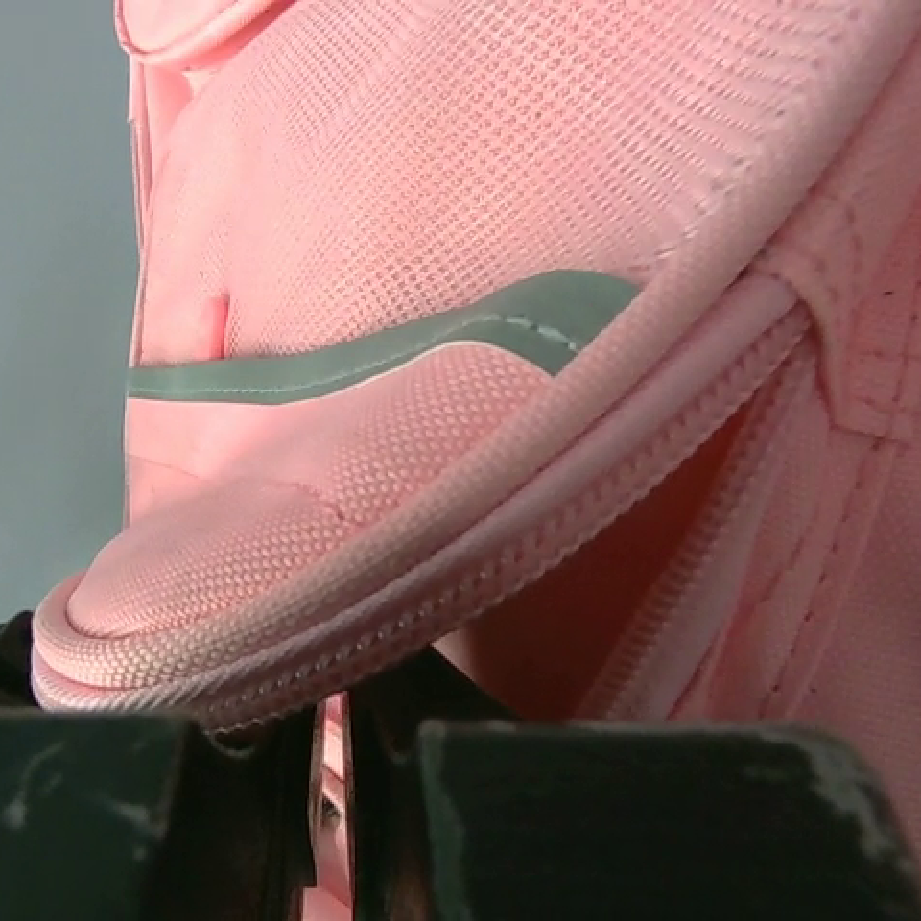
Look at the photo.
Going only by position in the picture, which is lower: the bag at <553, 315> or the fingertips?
the fingertips
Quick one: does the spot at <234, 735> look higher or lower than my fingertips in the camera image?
lower
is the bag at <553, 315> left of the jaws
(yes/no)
no
